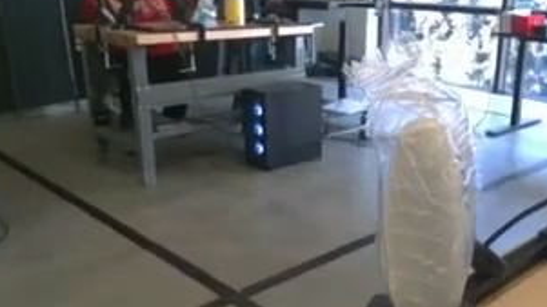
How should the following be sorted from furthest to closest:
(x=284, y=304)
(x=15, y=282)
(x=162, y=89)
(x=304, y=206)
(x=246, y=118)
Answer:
(x=246, y=118) → (x=162, y=89) → (x=304, y=206) → (x=15, y=282) → (x=284, y=304)

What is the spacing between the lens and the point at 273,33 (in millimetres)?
3805

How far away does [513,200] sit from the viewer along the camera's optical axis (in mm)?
3066

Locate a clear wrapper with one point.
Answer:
(427, 180)

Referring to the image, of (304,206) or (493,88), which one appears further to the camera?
(493,88)

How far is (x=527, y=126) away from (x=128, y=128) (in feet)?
10.040

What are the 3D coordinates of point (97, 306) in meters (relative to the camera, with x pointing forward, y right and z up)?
(2.324, -0.662, -0.586)

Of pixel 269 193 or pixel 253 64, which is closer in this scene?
pixel 269 193

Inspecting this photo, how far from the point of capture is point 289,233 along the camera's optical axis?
289.3 cm

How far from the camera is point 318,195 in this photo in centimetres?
339.1

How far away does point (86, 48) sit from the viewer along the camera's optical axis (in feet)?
12.675

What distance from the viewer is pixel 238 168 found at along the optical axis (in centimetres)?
394.1

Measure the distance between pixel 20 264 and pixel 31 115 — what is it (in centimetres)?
293.6

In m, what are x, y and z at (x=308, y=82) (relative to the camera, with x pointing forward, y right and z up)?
(4.008, 0.245, 0.469)

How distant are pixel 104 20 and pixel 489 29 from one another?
3.130 metres

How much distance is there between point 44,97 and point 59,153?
120.6 centimetres

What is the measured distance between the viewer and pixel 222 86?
12.380 ft

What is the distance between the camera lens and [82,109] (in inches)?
219.73
